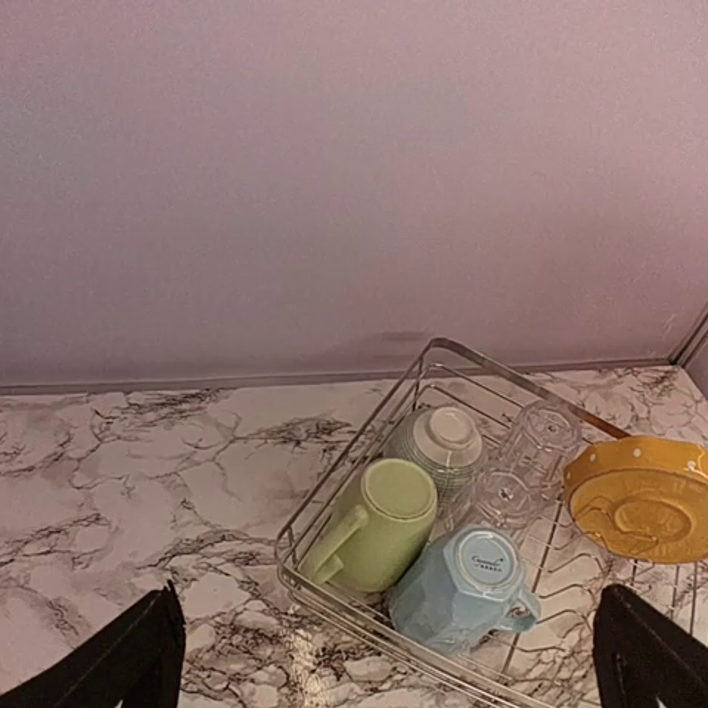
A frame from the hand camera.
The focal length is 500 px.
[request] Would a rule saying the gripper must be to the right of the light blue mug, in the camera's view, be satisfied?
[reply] no
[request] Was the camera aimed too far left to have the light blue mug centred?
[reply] yes
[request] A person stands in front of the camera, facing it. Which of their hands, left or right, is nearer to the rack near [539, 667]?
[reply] left
